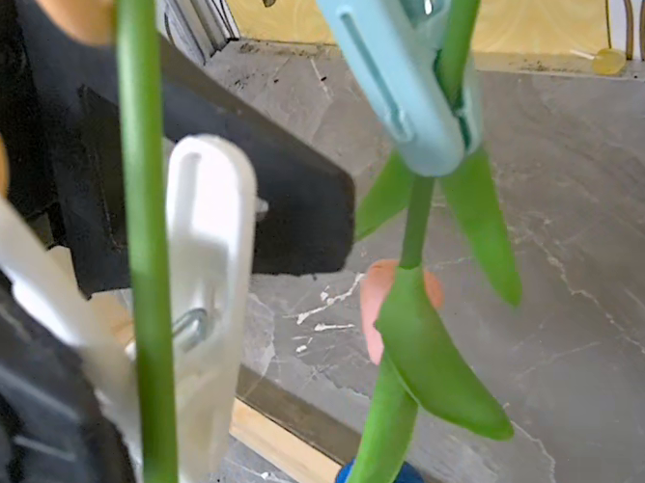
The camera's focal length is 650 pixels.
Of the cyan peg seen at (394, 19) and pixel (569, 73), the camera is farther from pixel (569, 73).
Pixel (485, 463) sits 397mm from the camera.
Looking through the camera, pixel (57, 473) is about 81mm away.
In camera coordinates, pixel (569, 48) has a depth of 621mm.
